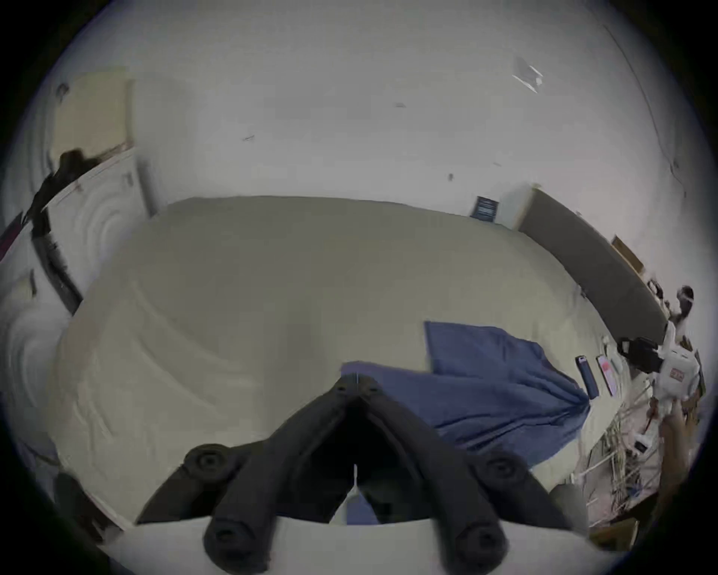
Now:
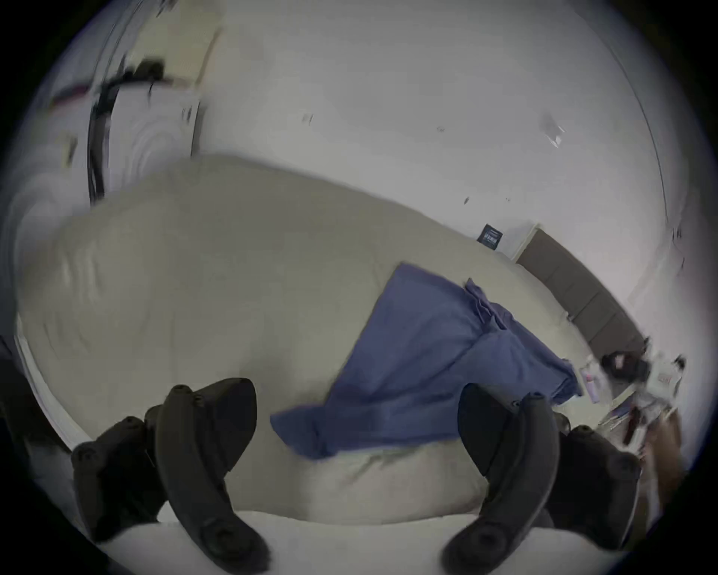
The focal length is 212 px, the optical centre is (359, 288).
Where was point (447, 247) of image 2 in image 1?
[436, 250]
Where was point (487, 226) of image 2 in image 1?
[479, 198]
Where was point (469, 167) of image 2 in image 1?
[446, 139]
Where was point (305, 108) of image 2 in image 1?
[245, 127]
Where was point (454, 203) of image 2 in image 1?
[438, 182]
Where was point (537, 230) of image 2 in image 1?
[536, 191]
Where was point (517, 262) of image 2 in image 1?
[519, 230]
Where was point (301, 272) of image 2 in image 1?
[261, 377]
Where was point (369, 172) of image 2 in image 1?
[334, 174]
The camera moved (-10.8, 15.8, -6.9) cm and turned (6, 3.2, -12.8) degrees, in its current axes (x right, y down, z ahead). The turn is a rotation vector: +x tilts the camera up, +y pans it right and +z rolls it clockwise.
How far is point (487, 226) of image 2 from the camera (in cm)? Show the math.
Match in image 1: (479, 198)
Lens distortion: too large to triangulate
Depth by eye ≈ 119.4 cm
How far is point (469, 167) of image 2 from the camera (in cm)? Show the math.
Match in image 1: (446, 139)
Lens distortion: too large to triangulate
Depth by eye ≈ 96.7 cm
